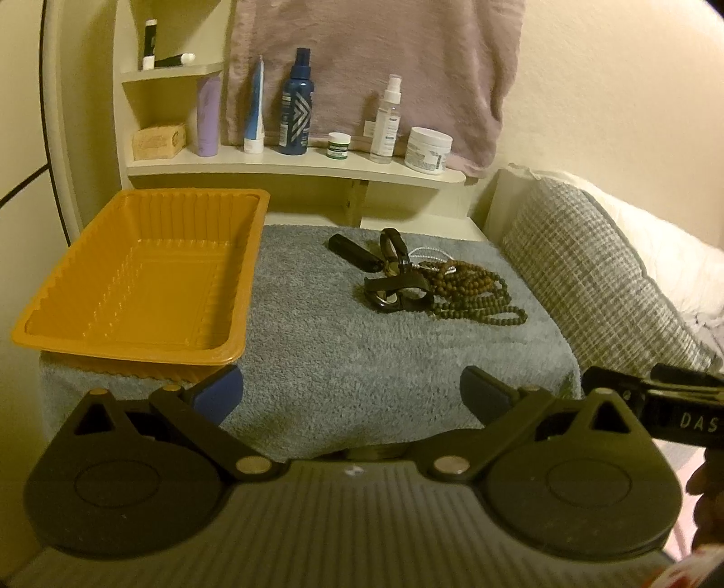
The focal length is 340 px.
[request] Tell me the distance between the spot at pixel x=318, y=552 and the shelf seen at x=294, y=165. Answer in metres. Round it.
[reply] Looks like 0.43 metres.
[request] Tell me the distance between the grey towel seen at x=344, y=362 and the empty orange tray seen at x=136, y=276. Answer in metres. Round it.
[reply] Looks like 0.27 metres.
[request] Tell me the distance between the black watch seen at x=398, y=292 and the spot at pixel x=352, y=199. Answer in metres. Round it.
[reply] Looks like 0.18 metres.
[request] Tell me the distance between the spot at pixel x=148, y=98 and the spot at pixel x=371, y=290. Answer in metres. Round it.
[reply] Looks like 0.43 metres.
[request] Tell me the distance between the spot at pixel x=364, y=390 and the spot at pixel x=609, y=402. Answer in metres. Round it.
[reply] Looks like 0.24 metres.
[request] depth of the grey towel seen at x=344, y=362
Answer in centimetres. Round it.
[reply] Maybe 31 centimetres.
